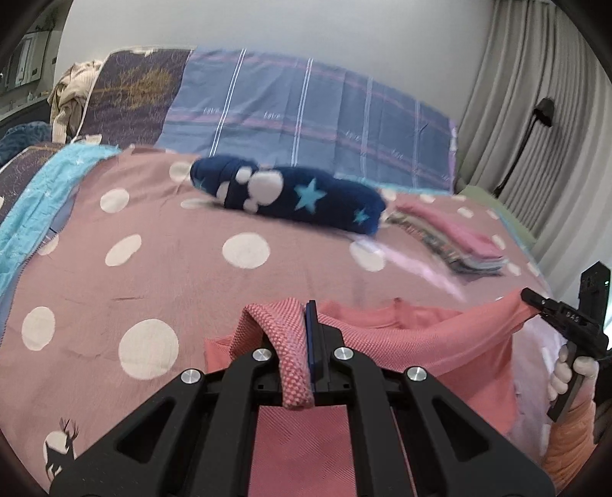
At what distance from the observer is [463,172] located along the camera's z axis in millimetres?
1293

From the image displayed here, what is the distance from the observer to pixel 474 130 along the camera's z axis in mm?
1153

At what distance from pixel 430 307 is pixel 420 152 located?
3.336 feet

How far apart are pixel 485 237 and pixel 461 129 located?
128.9 centimetres

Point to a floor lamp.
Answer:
[544,109]

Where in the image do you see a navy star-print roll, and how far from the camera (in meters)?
[290, 199], 0.398 meters

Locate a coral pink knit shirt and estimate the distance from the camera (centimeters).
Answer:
(405,344), 12.7 centimeters

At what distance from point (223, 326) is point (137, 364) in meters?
0.106

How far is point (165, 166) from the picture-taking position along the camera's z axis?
49.6 centimetres

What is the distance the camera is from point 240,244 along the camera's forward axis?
1.118 ft

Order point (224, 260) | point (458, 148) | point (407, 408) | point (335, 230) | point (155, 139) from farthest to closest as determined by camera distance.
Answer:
1. point (458, 148)
2. point (155, 139)
3. point (335, 230)
4. point (224, 260)
5. point (407, 408)

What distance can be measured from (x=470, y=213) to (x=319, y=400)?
986 mm

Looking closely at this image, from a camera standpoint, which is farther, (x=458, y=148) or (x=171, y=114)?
(x=458, y=148)

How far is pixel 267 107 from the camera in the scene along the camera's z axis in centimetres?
82.3

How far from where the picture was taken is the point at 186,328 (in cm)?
21.5

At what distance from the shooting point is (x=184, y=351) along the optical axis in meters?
0.193

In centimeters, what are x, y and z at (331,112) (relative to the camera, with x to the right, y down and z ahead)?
(11.9, -58.3, 89.2)

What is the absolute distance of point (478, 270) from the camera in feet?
1.350

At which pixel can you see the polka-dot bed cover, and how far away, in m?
[160, 268], 0.270 m

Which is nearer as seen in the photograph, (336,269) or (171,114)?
(336,269)

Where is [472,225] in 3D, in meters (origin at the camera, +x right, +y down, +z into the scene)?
(0.629, -0.084, 0.712)
